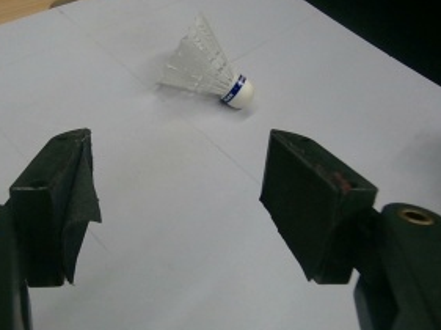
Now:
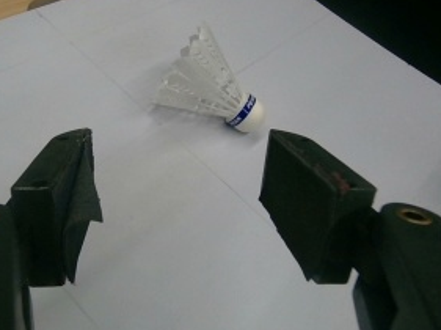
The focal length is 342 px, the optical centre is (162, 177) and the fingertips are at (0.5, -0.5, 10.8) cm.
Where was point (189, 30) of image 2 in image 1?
[189, 23]
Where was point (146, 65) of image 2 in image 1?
[152, 52]
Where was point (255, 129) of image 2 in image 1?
[244, 104]
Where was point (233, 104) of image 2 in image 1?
[226, 83]
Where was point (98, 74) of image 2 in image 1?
[110, 60]
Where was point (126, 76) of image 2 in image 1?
[134, 61]
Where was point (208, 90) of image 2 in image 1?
[205, 71]
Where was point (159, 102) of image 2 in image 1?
[162, 81]
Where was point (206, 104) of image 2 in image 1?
[204, 83]
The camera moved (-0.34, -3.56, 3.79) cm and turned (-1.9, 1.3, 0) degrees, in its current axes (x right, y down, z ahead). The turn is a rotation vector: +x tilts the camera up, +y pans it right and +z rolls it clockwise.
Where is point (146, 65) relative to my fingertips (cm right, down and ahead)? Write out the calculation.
In image 1: (152, 52)
Lens distortion: small
With the camera's turn undone = (152, 52) rotated by (1.9, -1.3, 0) degrees = (144, 39)
Disparity in y = 39 - 65 = -26 px
Pixels from centre = 39 - 177 = -138 px
Depth = (focal length × move down - pixels from centre × move ahead) / disparity = (342 × (-3.56) - (-138) × 3.79) / (-26) = (-1217.52 - (-523.02)) / (-26) = -694.5 / (-26) = 26.7 cm
Right of the camera = (x - centre x) × depth / focal length = (146 - 162) × 26.7 / 342 = -1.2 cm
Down from the camera = (y - centre y) × depth / focal length = (65 - 177) × 26.7 / 342 = -8.7 cm
Offset = (right, down, depth) - fingertips = (-1.2, -8.7, 26.7) - (0.5, -0.5, 10.8) = (-1.7, -8.2, 15.9) cm
Between the fingers? no
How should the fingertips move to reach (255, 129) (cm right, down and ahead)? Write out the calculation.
In image 1: (244, 104)
Lens distortion: small
With the camera's turn undone = (244, 104) rotated by (1.9, -1.3, 0) degrees = (236, 92)
Disparity in y = 92 - 129 = -37 px
Pixels from centre = 92 - 177 = -85 px
Depth = (focal length × move down - pixels from centre × move ahead) / disparity = (342 × (-3.56) - (-85) × 3.79) / (-37) = (-1217.52 - (-322.15)) / (-37) = -895.37 / (-37) = 24.2 cm
Right of the camera = (x - centre x) × depth / focal length = (255 - 162) × 24.2 / 342 = 6.6 cm
Down from the camera = (y - centre y) × depth / focal length = (129 - 177) × 24.2 / 342 = -3.4 cm
Offset = (right, down, depth) - fingertips = (6.6, -3.4, 24.2) - (0.5, -0.5, 10.8) = (6.1, -2.9, 13.4) cm
Between the fingers? no
